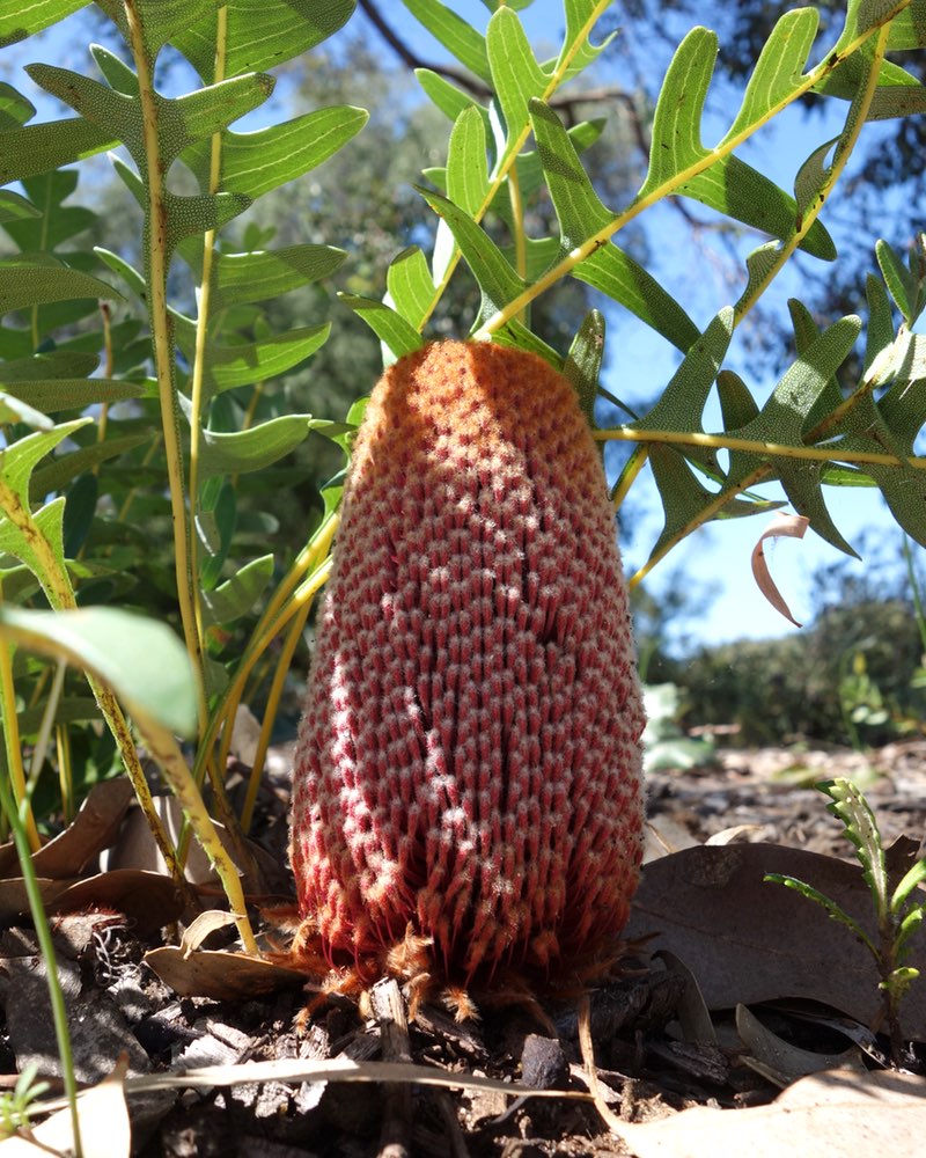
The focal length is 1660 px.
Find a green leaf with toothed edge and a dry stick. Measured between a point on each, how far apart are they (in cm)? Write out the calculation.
Green leaf with toothed edge: pixel (170, 111), depth ≈ 30.7 cm
Dry stick: pixel (592, 1065), depth ≈ 29.0 cm
Difference across the image ≈ 18.8 cm
Depth difference = 30.7 − 29.0 = 1.7 cm
Distance = √(difference across the image² + depth difference²) = √(18.8² + 1.7²) = 18.9 cm
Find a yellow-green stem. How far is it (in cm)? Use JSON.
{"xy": [273, 711], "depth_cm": 37.0}
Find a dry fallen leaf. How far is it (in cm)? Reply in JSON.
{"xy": [219, 973], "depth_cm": 30.5}
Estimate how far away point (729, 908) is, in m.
0.348
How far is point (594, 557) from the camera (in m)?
0.311
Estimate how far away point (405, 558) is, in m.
0.303
